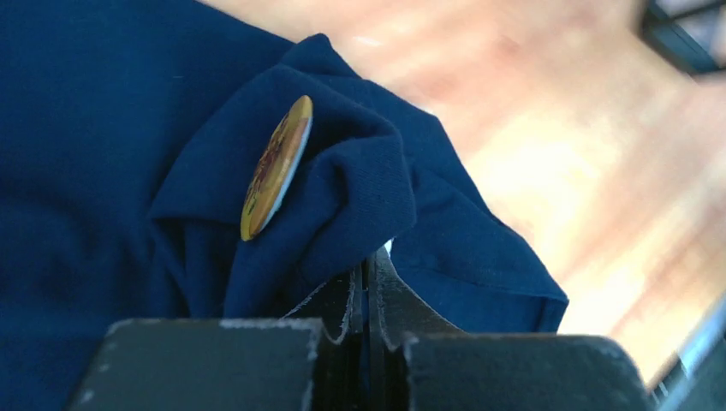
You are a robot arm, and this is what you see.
Prompt: Which is further into the scene, the point at x=64, y=18 or the point at x=666, y=269? Return JSON.
Response: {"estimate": "point at x=666, y=269"}

Prompt: What's the range from the camera to the point at x=484, y=253 in millimeters? Return JSON.
Response: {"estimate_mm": 186}

Prompt: i need the depth for the point at x=212, y=80
Use millimeters. Return JSON.
Response: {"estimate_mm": 140}

Prompt: How far does the camera sit from the point at x=546, y=232 in millimeters? Return JSON.
Response: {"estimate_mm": 215}

Prompt: What distance separates the point at x=598, y=102 from the camera in millimeters? Return JSON.
Response: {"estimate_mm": 224}

